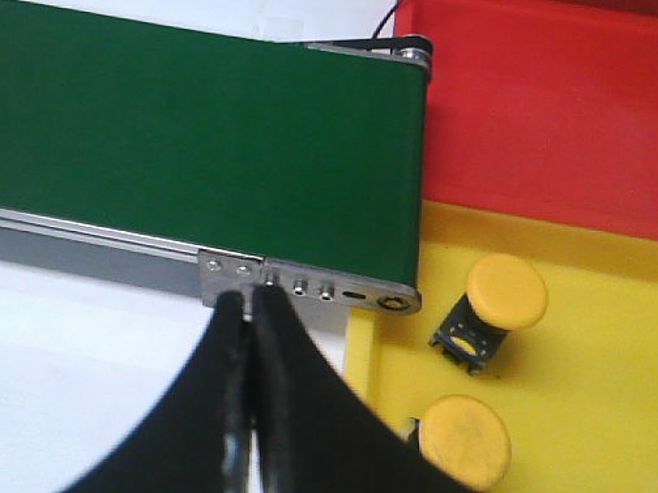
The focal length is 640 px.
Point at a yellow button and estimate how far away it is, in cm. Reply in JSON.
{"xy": [505, 291], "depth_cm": 30.8}
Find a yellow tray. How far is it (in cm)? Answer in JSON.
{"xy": [576, 385], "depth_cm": 36.0}
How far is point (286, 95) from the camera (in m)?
0.383
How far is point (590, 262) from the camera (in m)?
0.394
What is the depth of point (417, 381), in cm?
35.9
